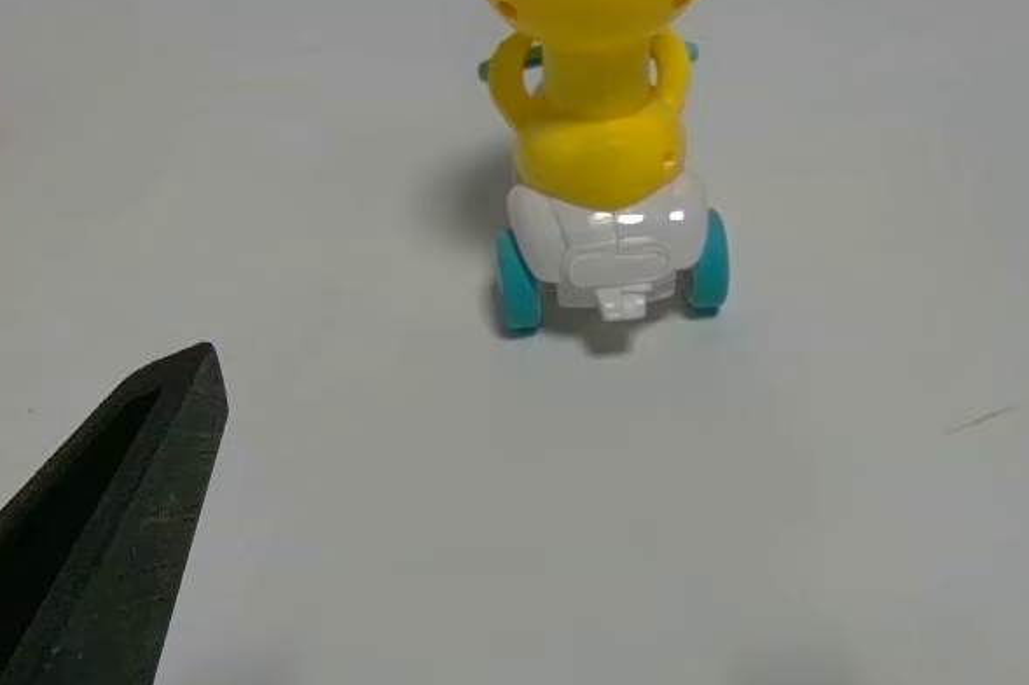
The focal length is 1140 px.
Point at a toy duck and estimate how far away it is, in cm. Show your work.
Pixel: (596, 74)
Edges: (480, 67), (695, 54)
Span in the image = √((695 − 480)² + (67 − 54)²) = 215 px
Real span ≈ 5.2 cm
Distance from the camera = focal length × real span ÷ span in the image = 1140 × 5.2 ÷ 215 = 27.6 cm
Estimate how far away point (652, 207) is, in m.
0.267
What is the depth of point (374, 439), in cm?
26.7
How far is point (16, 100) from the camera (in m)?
0.403
